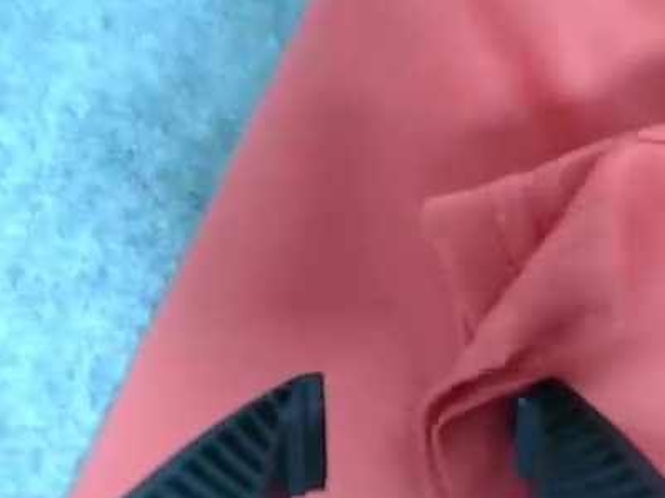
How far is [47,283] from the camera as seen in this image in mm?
179

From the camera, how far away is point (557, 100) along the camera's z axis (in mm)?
129

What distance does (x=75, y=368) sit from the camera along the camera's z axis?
0.179m

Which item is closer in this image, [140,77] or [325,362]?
[325,362]

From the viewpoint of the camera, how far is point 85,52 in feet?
0.568

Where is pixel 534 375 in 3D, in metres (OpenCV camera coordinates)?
(0.034, 0.022, 0.126)

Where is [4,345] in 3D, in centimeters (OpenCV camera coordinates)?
(-7.8, 2.3, 18.4)

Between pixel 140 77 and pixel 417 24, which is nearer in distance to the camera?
pixel 417 24

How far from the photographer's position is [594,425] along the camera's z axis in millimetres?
109

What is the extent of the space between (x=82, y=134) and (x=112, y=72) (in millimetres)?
16

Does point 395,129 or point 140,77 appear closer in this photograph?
point 395,129

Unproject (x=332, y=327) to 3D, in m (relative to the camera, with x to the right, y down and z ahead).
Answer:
(0.000, 0.015, 0.147)

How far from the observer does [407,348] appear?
0.142 m

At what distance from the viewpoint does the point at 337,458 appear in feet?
0.480

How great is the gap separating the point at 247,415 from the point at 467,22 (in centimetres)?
7.8

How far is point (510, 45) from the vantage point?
131 mm

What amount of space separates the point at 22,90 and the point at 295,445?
11.2 cm

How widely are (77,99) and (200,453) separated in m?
0.100

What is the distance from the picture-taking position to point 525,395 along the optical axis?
0.121 m

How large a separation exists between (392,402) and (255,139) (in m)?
0.058

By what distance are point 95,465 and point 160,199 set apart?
64mm
